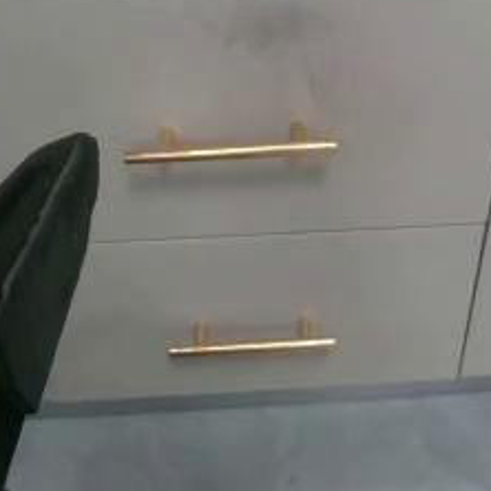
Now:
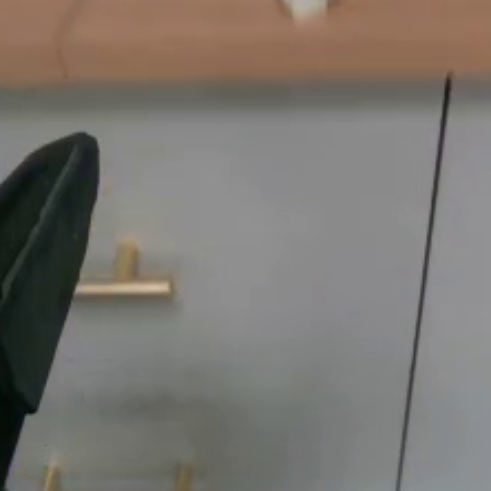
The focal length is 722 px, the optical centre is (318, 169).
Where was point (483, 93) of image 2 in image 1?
out of view
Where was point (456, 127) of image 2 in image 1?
out of view
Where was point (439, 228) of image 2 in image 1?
out of view
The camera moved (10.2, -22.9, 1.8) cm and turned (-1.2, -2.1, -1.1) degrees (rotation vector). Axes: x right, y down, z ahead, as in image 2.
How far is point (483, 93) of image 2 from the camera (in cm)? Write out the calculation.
In image 1: out of view, so can't triangulate
Depth by eye ≈ 33.1 cm
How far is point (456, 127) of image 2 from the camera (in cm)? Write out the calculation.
In image 1: out of view, so can't triangulate
Depth by eye ≈ 34.4 cm
